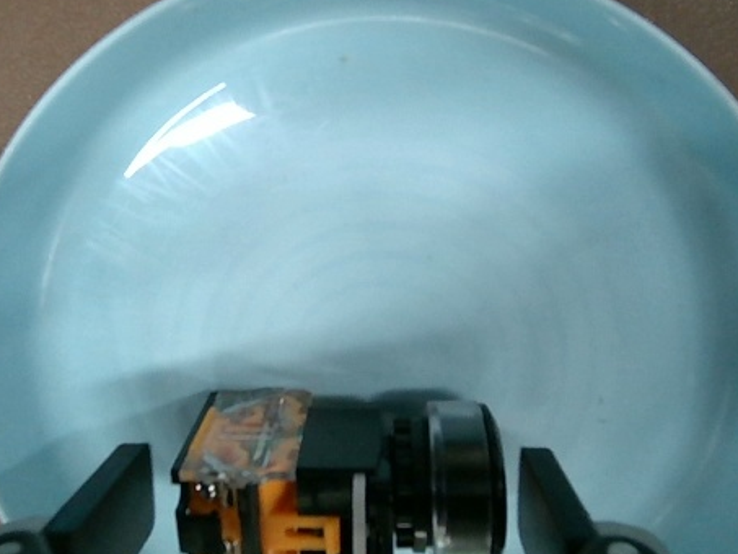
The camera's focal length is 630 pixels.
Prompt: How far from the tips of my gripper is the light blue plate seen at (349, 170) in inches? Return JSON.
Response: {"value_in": 3.3}

